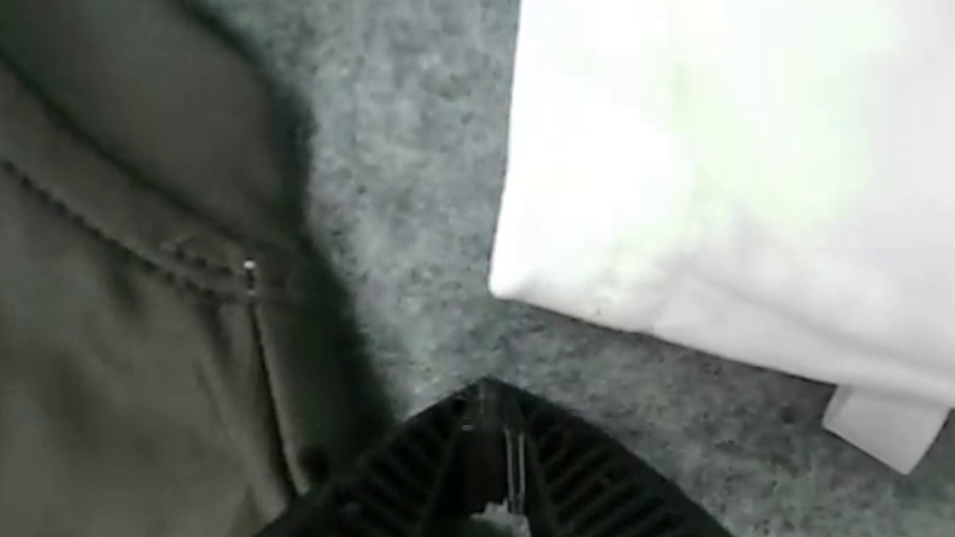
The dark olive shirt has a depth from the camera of 0.101 meters.
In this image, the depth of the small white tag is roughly 0.114 meters.
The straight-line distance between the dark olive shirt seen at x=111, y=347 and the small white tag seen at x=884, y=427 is 0.103 meters.
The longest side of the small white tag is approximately 0.016 meters.
